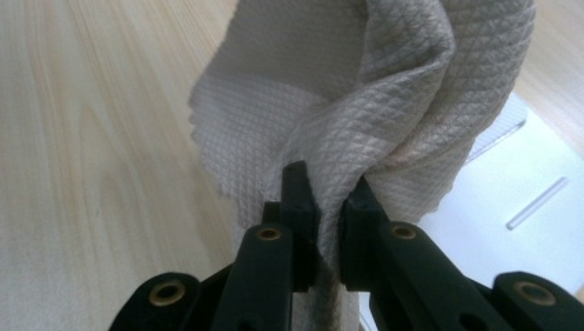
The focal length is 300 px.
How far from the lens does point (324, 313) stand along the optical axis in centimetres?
7.9

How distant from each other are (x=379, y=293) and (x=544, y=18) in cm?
31.8

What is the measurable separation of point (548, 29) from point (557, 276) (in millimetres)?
223

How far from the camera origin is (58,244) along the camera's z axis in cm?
13.6

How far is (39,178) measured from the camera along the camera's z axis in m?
0.150

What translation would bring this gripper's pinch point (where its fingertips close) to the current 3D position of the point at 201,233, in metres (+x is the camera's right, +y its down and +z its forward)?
(-0.052, 0.027, 0.033)

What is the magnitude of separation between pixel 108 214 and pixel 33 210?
0.112 feet

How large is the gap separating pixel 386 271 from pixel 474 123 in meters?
0.049

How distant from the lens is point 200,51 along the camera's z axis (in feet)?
0.659

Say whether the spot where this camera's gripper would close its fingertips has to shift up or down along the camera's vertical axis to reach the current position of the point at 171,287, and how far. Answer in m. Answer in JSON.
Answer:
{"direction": "down", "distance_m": 0.017}

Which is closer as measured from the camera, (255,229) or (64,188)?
(255,229)

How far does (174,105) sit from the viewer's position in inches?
7.03

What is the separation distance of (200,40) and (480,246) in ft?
0.677

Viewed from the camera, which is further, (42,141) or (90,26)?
(90,26)

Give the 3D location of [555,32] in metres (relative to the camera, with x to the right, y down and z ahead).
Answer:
(0.223, -0.112, 0.251)

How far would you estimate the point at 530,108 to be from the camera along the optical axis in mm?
180

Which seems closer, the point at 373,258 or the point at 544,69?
the point at 373,258

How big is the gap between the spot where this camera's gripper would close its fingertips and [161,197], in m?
0.085

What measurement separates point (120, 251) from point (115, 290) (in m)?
0.017

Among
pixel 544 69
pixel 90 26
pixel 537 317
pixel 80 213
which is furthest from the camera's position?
pixel 544 69

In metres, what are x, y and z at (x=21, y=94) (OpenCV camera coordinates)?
(-0.156, -0.041, 0.172)

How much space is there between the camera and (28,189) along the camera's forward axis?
0.147 metres

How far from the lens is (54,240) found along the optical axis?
13.7 centimetres

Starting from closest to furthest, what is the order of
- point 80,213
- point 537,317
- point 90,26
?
1. point 537,317
2. point 80,213
3. point 90,26

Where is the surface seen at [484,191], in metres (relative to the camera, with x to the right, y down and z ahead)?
(0.098, 0.013, 0.152)

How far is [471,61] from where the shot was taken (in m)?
0.075

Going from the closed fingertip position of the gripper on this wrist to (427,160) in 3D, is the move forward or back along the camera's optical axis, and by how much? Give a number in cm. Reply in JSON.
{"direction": "back", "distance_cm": 2.3}
